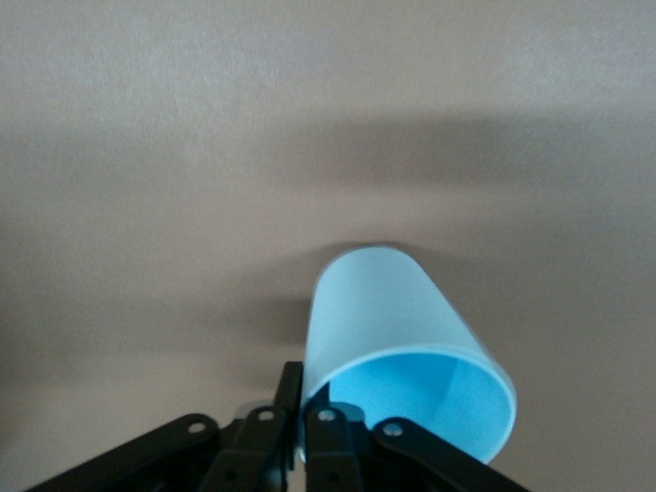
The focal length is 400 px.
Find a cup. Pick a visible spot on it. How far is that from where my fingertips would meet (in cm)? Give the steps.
Where the fingertips would meet: at (306, 400), depth ≈ 16.4 cm
Cup: at (395, 351), depth ≈ 12.1 cm
Forward = object depth − fingertip depth = 12.1 − 16.4 = -4.3 cm
Right of the fingertips ≈ 3.0 cm
Down from the fingertips ≈ -3.2 cm
Straight-line distance = √(forward² + right² + down²) = √((-4.3)² + 3.0² + (-3.2)²) = 6.1 cm
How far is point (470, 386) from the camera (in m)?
0.161
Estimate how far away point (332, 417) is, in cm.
11.8
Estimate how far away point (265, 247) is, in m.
0.205
